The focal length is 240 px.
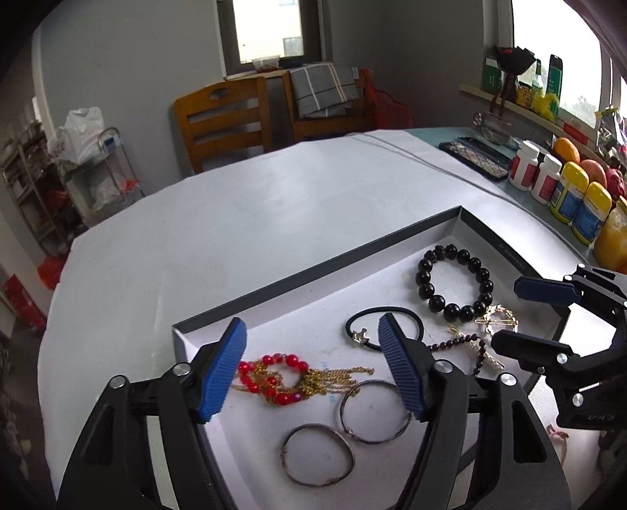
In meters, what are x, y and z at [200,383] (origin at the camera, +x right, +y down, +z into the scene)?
(-0.037, 0.041, 0.066)

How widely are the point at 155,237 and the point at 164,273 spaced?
8.5 centimetres

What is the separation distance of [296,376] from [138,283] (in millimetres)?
217

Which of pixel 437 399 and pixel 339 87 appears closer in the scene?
pixel 437 399

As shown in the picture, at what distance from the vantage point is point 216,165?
1022 mm

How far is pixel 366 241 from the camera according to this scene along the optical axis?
25.2 cm

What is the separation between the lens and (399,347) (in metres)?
0.09

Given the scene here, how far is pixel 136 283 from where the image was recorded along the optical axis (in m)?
0.23

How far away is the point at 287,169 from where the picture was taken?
14.95 inches

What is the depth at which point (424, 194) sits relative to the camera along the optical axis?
1.017ft

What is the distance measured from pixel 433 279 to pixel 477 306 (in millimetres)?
52

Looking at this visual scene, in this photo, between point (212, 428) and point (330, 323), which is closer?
point (212, 428)

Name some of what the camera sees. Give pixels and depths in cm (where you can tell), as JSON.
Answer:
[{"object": "white mat", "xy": [234, 219], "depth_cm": 29.5}, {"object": "dark bead bracelet", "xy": [454, 283]}, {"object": "shallow grey tray", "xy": [313, 270], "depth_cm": 17.8}, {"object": "black hair tie", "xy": [384, 309]}]

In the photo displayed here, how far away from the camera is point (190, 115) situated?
820mm

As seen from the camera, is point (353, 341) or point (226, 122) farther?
point (226, 122)

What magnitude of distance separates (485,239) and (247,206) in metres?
0.29

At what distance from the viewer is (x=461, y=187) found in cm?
32.3

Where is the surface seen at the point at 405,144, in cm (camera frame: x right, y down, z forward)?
(19.3, -24.1, 43.8)
